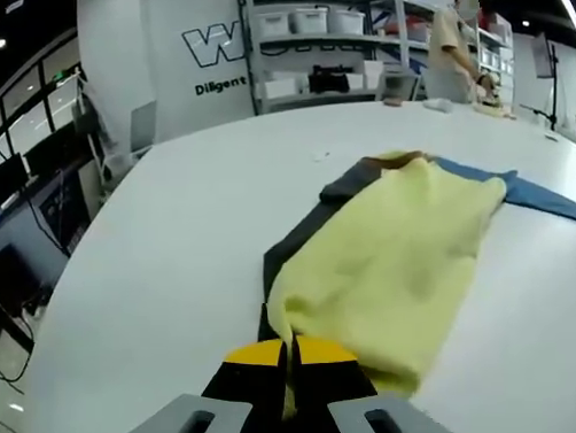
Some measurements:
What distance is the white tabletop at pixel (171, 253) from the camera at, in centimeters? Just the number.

26

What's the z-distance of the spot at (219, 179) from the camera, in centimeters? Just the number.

41

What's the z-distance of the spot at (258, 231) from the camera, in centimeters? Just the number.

27

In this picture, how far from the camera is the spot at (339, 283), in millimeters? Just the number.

149

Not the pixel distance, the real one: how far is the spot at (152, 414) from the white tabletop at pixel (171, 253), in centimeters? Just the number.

18

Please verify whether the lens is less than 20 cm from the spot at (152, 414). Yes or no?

Yes

